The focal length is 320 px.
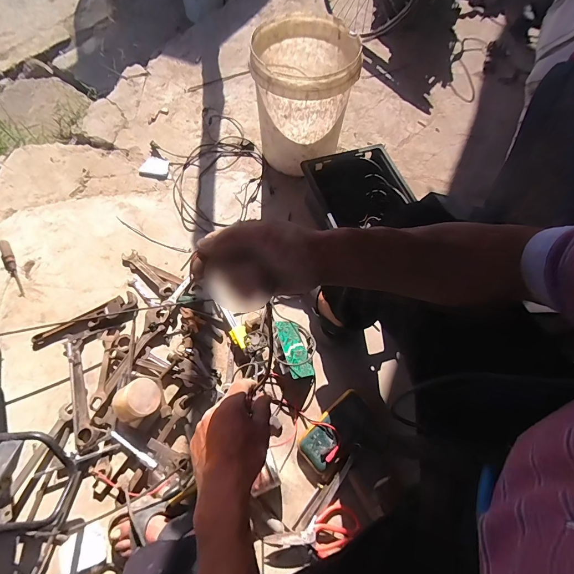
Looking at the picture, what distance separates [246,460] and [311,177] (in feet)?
2.679

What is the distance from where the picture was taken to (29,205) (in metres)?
1.080

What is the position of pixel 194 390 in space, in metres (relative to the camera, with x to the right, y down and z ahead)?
(-0.228, 0.254, 0.787)

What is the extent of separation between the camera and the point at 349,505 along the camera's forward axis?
2.330 ft

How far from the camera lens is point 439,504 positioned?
1.389ft

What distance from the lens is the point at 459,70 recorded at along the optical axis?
1473 millimetres

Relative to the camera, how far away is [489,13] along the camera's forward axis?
189.3 centimetres

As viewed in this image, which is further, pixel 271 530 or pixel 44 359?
pixel 44 359

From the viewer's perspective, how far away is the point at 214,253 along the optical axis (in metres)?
0.297

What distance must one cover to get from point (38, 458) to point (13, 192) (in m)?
0.891

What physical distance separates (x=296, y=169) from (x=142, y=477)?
97.5 centimetres

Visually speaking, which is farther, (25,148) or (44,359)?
(25,148)

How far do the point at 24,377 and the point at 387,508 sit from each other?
896 mm

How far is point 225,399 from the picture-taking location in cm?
37.2

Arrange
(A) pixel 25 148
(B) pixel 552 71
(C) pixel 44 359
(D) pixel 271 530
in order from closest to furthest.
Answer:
(D) pixel 271 530 < (C) pixel 44 359 < (B) pixel 552 71 < (A) pixel 25 148

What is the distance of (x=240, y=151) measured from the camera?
46.01 inches

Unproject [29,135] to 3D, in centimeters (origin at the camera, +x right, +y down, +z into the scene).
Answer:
(-106.4, -62.8, 130.8)

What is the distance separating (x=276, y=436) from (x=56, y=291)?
73.7cm

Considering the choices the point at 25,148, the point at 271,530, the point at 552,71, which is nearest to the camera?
the point at 271,530

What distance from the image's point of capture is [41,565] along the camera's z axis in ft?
2.134

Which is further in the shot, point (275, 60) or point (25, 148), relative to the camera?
point (25, 148)

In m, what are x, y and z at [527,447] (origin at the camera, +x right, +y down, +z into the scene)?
(0.220, 0.147, 0.294)

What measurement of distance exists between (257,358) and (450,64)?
164.9 cm
